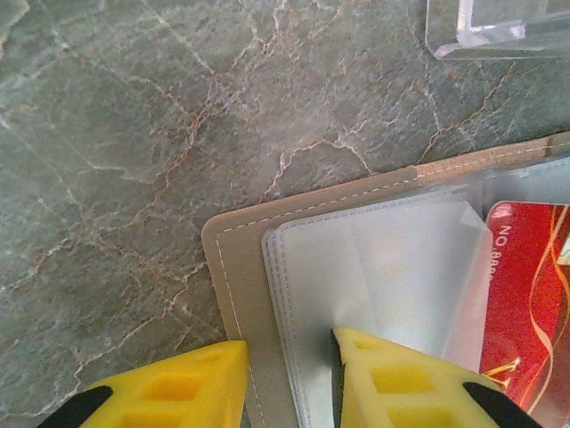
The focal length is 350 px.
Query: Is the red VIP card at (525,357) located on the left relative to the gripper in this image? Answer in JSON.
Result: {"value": false}
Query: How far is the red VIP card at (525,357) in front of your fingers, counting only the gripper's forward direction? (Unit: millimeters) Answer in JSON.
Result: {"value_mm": 5}
